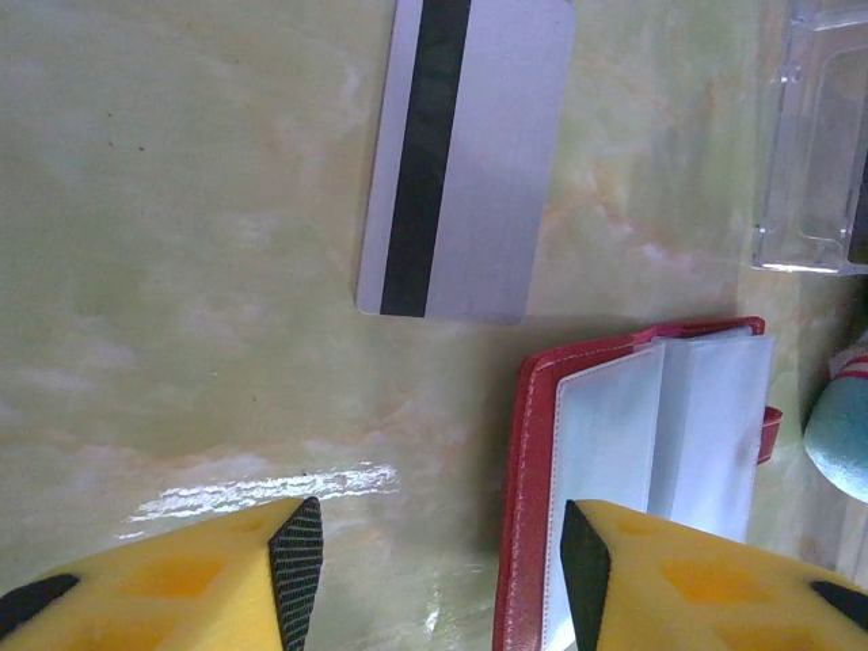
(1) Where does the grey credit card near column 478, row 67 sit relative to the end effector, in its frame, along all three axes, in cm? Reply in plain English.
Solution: Head 0.8 cm right, 6.4 cm up and 7.2 cm forward.
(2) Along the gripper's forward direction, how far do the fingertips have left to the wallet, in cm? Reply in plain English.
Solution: Around 7.5 cm to go.
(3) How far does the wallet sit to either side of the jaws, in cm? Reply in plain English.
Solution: Looks like 7.2 cm right.
